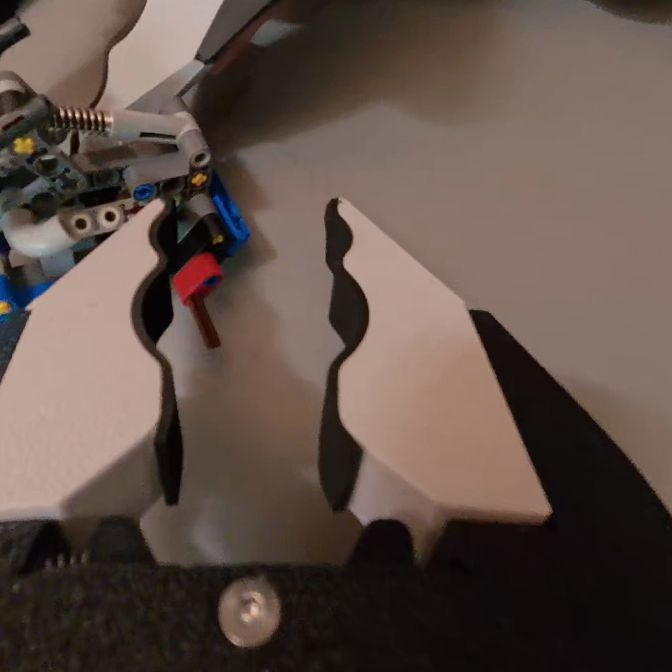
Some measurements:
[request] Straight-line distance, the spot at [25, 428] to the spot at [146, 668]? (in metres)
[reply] about 0.037 meters
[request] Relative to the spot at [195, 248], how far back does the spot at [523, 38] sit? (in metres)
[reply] about 0.054 meters
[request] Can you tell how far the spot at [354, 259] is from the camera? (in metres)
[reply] about 0.109 meters
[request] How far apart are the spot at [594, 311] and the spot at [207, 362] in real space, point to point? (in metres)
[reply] about 0.118 meters
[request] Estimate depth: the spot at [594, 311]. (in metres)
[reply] about 0.170 meters
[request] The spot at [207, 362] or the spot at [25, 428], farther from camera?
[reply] the spot at [207, 362]
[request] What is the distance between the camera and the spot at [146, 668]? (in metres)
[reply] about 0.049 meters
